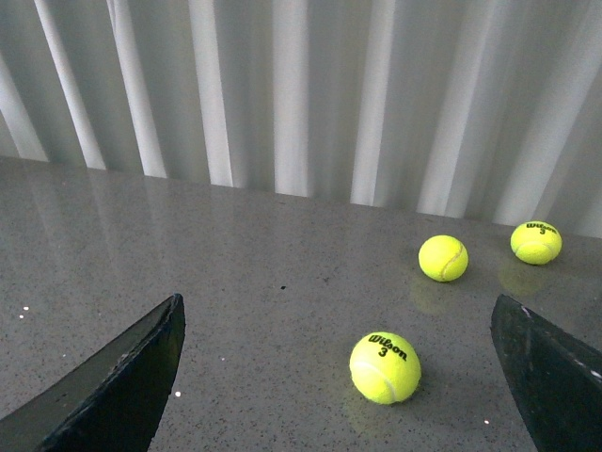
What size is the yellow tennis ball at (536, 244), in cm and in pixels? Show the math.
True span ≈ 6.9 cm
Edge pixels: (536, 221), (536, 264)
Span in the image = 264 - 221 = 43 px
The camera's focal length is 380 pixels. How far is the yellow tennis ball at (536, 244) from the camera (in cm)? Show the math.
Distance = focal length × true span / span in the image = 380 × 6.9 / 43 = 61.0 cm
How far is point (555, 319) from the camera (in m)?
0.487
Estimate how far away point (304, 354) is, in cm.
42.6
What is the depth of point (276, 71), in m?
0.651
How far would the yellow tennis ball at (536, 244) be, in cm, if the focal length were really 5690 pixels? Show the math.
Distance = focal length × true span / span in the image = 5690 × 6.9 / 43 = 913.0 cm
